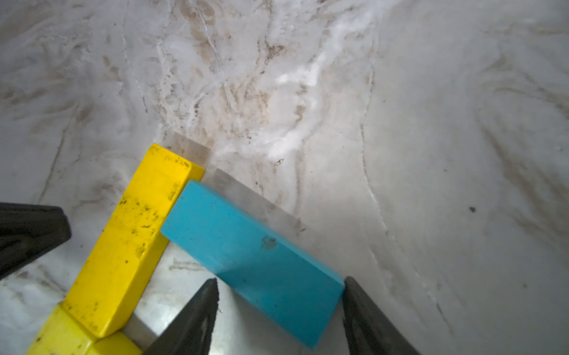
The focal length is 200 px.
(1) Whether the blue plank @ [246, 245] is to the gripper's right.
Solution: no
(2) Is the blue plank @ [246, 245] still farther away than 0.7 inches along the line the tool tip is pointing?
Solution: no
